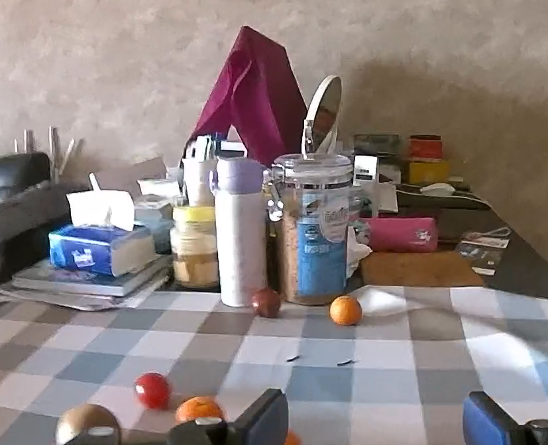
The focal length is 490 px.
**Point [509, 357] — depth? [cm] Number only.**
47.9

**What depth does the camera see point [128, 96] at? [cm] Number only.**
187.6

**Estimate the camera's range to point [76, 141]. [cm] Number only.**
196.2

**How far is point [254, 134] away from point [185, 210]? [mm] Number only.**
430

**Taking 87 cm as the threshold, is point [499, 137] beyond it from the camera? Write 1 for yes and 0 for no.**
1

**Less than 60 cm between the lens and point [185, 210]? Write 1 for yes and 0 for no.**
0

